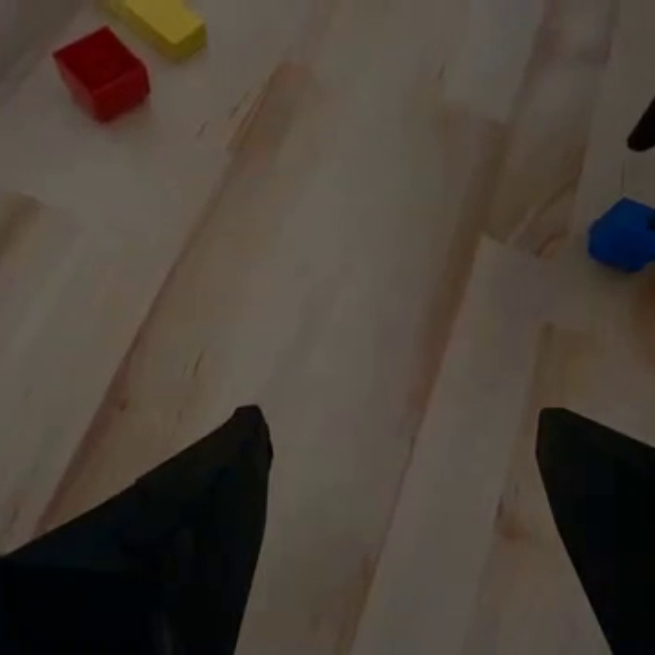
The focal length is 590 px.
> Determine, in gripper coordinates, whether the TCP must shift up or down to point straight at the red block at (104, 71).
Up
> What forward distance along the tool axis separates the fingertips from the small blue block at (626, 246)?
~21.5 cm
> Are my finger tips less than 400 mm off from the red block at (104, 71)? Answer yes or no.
Yes
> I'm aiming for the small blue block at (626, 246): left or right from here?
Right
